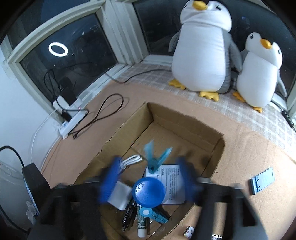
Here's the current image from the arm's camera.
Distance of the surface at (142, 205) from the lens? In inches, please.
~5.6 in

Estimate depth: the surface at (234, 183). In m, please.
~0.153 m

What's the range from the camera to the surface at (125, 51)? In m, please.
~0.433 m

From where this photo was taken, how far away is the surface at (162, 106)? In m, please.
~0.210 m

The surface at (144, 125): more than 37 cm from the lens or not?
no

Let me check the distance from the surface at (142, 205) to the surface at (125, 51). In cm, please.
~55.8 cm

